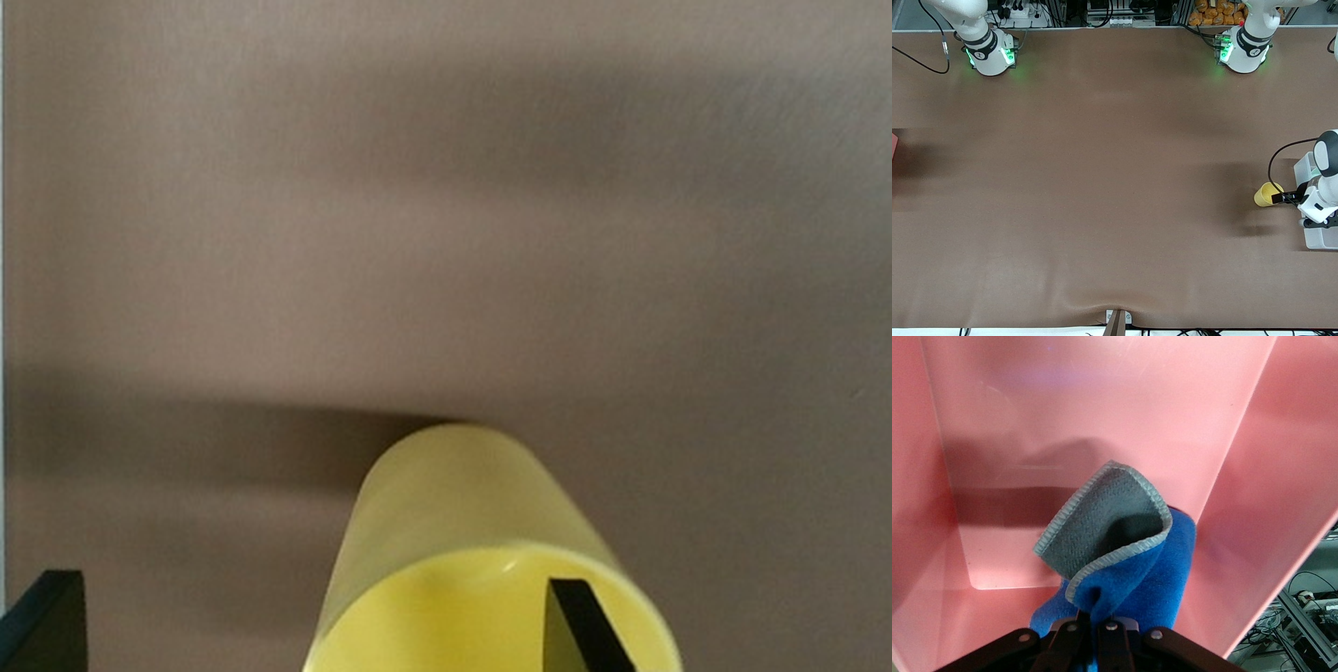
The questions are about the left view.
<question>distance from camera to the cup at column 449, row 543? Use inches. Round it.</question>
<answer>The depth is 6 in.</answer>
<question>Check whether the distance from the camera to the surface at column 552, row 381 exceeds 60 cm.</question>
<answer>No.</answer>
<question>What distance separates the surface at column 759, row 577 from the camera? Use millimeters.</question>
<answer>Maybe 262 mm.</answer>
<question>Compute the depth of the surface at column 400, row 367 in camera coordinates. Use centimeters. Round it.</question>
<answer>The depth is 23 cm.</answer>
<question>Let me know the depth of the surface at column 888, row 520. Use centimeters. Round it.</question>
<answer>Depth: 26 cm.</answer>
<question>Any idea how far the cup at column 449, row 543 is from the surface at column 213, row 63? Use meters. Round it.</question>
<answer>Roughly 0.13 m.</answer>
